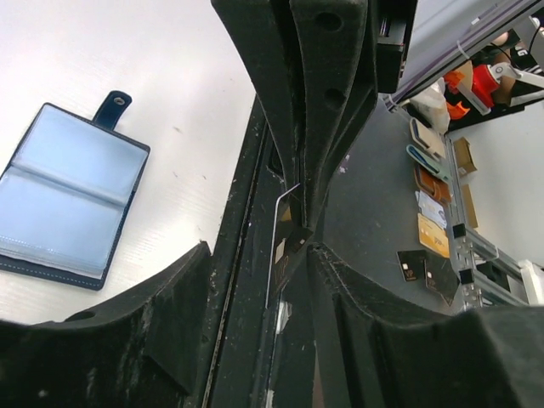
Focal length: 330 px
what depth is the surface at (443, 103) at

81.6 centimeters.

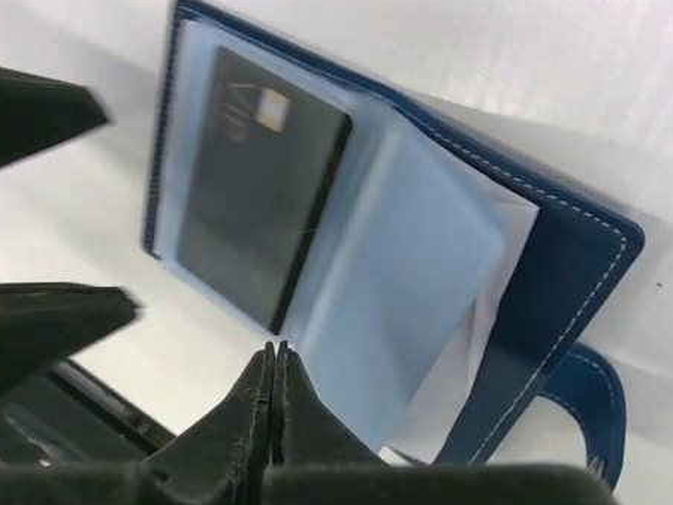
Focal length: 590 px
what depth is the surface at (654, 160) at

14.3 centimeters.

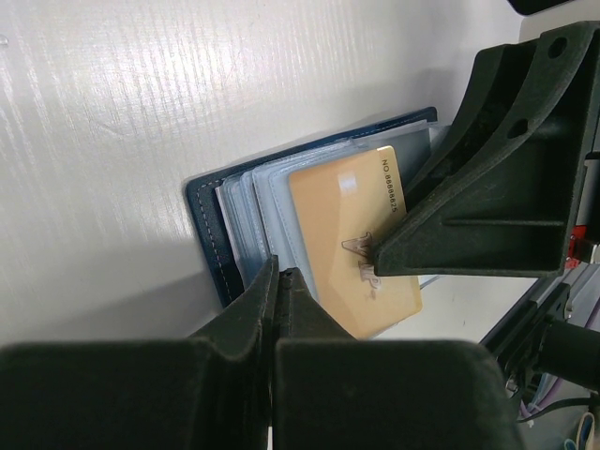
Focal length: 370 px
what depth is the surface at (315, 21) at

16.2 centimeters.

